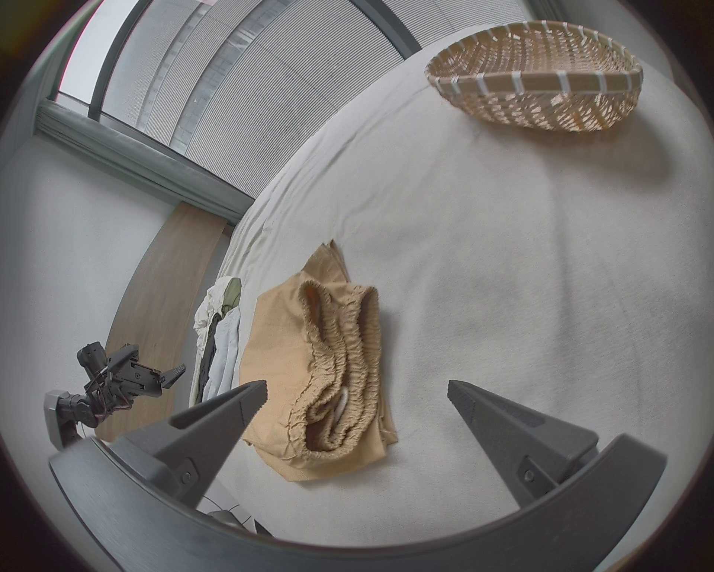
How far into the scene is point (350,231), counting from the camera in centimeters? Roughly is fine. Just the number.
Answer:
26
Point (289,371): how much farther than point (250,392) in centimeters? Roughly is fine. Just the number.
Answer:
12
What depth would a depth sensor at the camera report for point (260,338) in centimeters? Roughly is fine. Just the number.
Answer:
25
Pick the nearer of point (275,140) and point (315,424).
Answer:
point (315,424)
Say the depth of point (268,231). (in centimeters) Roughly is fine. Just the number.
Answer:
55
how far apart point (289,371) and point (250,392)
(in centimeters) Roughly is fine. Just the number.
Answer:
13
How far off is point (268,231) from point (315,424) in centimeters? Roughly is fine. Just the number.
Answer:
56
